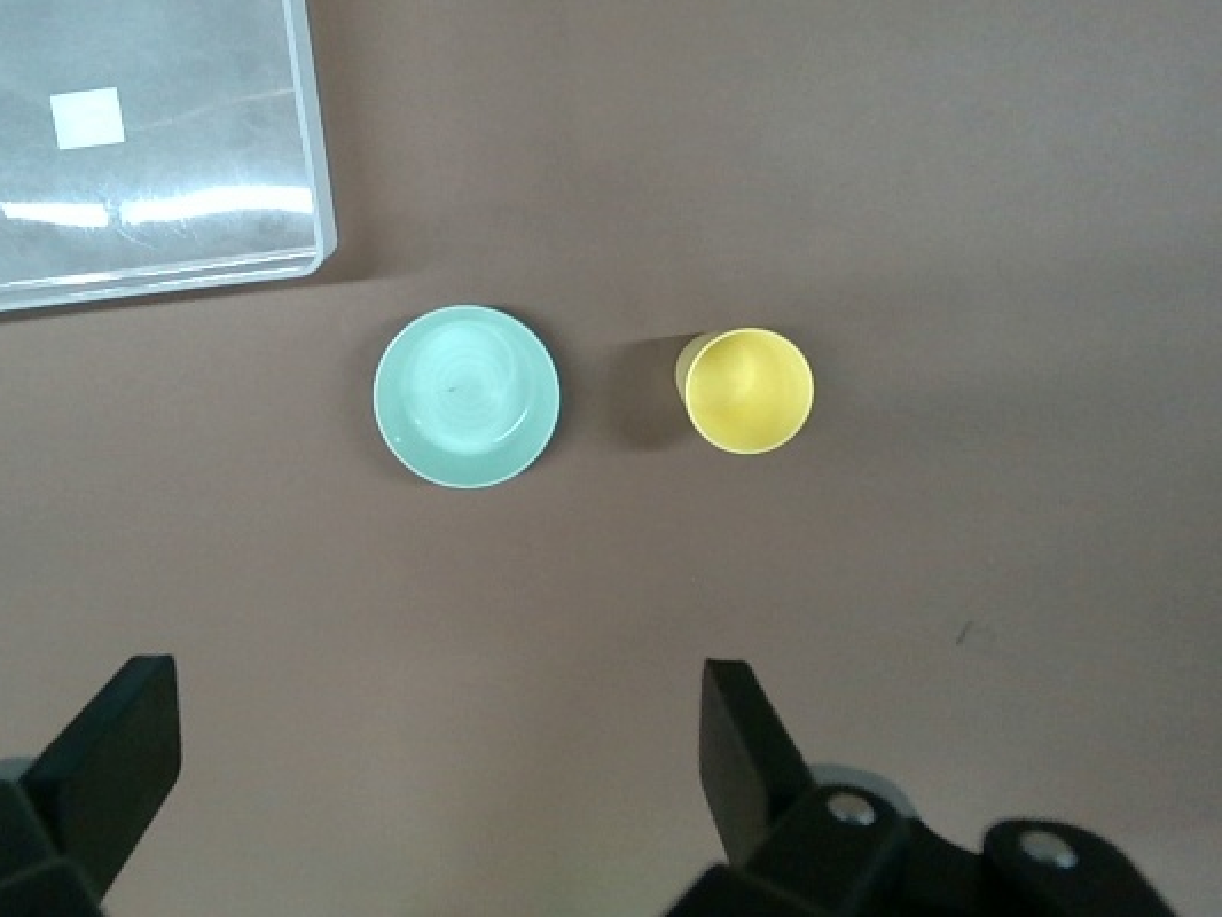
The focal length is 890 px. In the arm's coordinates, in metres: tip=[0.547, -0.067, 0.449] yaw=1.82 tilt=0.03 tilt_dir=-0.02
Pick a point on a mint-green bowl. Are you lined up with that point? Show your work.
Mint-green bowl: at (466, 377)
Going straight down, the gripper lands at: (485, 394)
Gap right in the picture: about -0.014 m
Gap up in the picture: about 0.012 m
Picture right, in the arm's axes = (cos(yaw), sin(yaw)) = (cos(1.82), sin(1.82)) = (-0.247, 0.969)
Picture up, in the arm's axes = (-sin(yaw), cos(yaw)) = (-0.969, -0.247)
Move = gap right * picture right + gap up * picture up = -0.014 * (-0.247, 0.969) + 0.012 * (-0.969, -0.247) = (-0.008, -0.017) m
Goal = tip + move = (0.547, -0.067) + (-0.008, -0.017) = (0.539, -0.084) m
Length of the move = sqrt((-0.008)^2 + (-0.017)^2) = 0.019 m
Lined up (within 0.02 m)? 0.019 < 0.02, so yes
